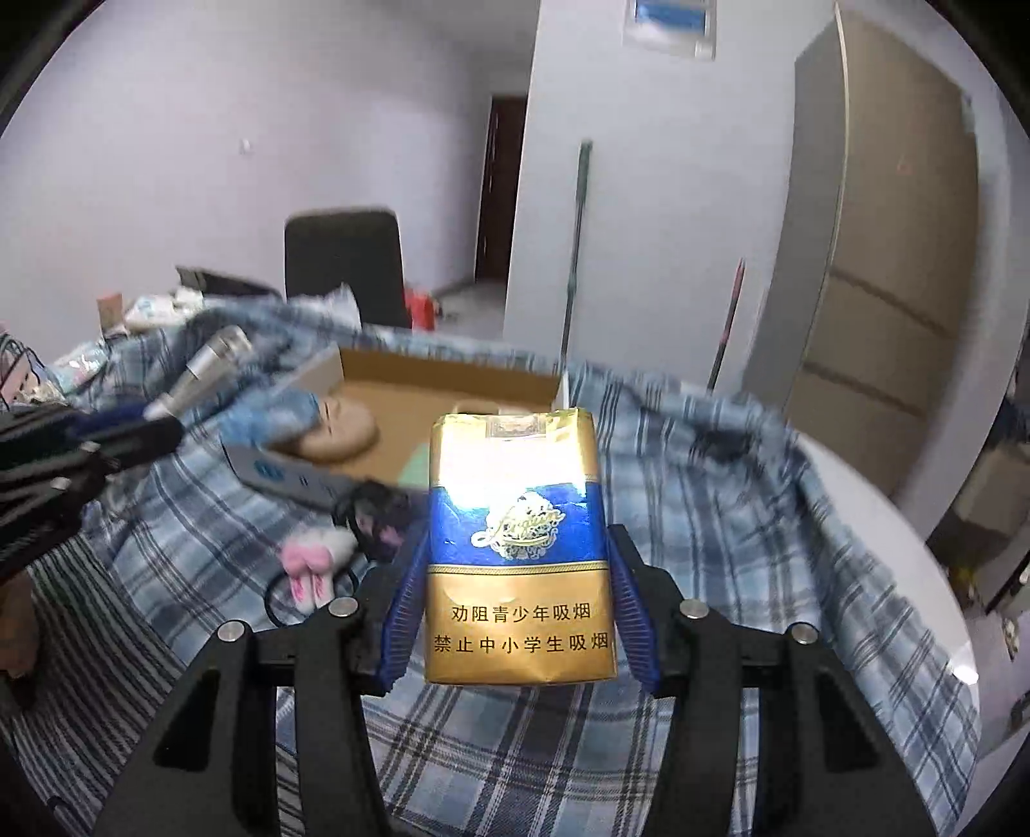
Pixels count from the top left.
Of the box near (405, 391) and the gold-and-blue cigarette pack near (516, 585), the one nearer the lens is the gold-and-blue cigarette pack.
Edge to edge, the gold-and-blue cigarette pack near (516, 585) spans 2 inches.
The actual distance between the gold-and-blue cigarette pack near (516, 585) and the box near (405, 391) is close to 13 inches.
